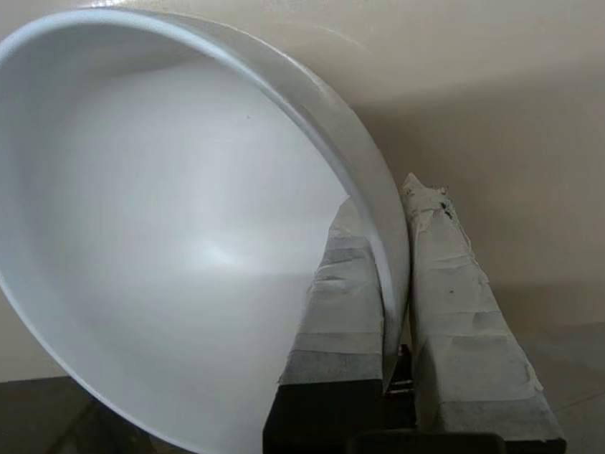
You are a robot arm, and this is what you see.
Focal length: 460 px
* **lens-to-point (542,249) distance:** 0.177 metres
* **point (506,244) distance to camera:** 0.179 metres
* **point (581,414) z-depth:** 1.251 metres
* **camera depth of point (545,266):** 0.178 metres
* **point (574,351) or point (588,255) nearer camera:** Point (588,255)
* **point (542,249) → point (588,255) length:** 0.018 metres
